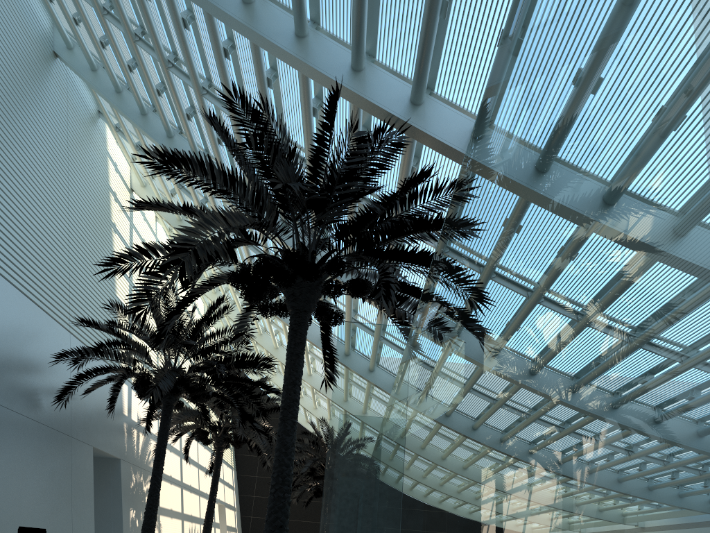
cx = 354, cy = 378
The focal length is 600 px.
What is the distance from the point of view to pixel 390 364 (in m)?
4.10

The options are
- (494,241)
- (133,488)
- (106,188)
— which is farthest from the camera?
(106,188)

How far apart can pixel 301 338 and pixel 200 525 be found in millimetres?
19839

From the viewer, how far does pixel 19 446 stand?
11322 millimetres

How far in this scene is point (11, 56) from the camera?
13.1m

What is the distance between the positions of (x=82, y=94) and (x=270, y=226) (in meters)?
14.2

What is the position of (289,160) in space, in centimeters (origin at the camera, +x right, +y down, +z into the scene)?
(-73, -244, 676)

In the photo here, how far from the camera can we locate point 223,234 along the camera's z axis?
6.42 m

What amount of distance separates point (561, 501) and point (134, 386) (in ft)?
42.9

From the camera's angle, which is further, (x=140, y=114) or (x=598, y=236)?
(x=140, y=114)

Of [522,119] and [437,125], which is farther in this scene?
[437,125]

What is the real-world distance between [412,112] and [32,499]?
31.9 ft

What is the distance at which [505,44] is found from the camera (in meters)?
1.77

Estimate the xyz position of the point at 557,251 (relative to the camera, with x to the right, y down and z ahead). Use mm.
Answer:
(382, -240, 1138)

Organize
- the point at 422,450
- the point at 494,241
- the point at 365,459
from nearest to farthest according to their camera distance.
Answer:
1. the point at 494,241
2. the point at 422,450
3. the point at 365,459

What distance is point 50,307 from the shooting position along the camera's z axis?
1349cm

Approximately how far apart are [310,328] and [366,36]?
1246cm

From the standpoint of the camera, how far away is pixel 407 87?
8.19 meters

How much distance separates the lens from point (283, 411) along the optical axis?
24.4 ft

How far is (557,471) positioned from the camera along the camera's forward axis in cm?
104

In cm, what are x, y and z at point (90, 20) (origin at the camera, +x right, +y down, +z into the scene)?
(-586, -793, 1338)

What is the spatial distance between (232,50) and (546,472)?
36.8ft

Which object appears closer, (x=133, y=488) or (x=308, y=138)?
(x=308, y=138)
